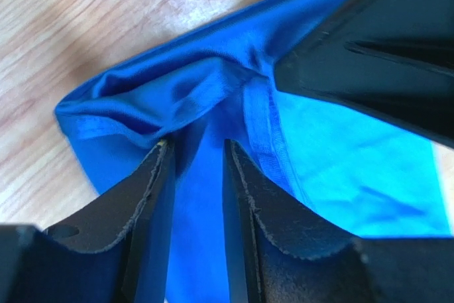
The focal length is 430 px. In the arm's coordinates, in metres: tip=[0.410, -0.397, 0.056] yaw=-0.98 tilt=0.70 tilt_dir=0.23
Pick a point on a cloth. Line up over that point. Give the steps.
Cloth: pixel (190, 92)
Going straight down, the gripper lands at: (181, 129)
Gap right in the image: about 0.004 m
Gap up in the image: about 0.014 m
Image right, in the arm's axes = (cos(yaw), sin(yaw)) = (cos(-0.98), sin(-0.98)) = (0.557, -0.830)
Image up, in the arm's axes = (-sin(yaw), cos(yaw)) = (0.830, 0.557)
Move = gap right * image right + gap up * image up = 0.004 * (0.557, -0.830) + 0.014 * (0.830, 0.557) = (0.014, 0.004) m
Goal = tip + move = (0.410, -0.397) + (0.014, 0.004) = (0.424, -0.393) m
Length of the move = sqrt(0.014^2 + 0.004^2) = 0.015 m
Lined up already (within 0.02 m)? 0.015 < 0.02, so yes
